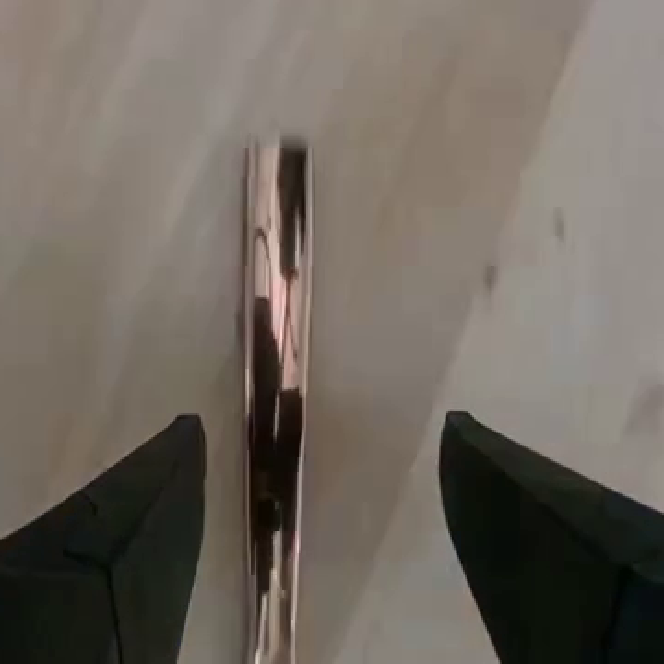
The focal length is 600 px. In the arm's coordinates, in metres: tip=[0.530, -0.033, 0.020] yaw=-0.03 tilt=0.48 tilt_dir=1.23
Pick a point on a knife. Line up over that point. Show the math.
Knife: at (275, 369)
Where the gripper would land: (292, 429)
Gap right in the image ~ -0.003 m
Gap up in the image ~ 0.013 m
Image right, in the arm's axes = (cos(yaw), sin(yaw)) = (cos(-0.03), sin(-0.03)) = (1.000, -0.030)
Image up, in the arm's axes = (-sin(yaw), cos(yaw)) = (0.030, 1.000)
Move = gap right * image right + gap up * image up = -0.003 * (1.000, -0.030) + 0.013 * (0.030, 1.000) = (-0.003, 0.013) m
Goal = tip + move = (0.530, -0.033) + (-0.003, 0.013) = (0.527, -0.020) m
Length of the move = sqrt((-0.003)**2 + 0.013**2) = 0.013 m
Lined up before moving (within 0.02 m)? 0.013 < 0.02, so yes
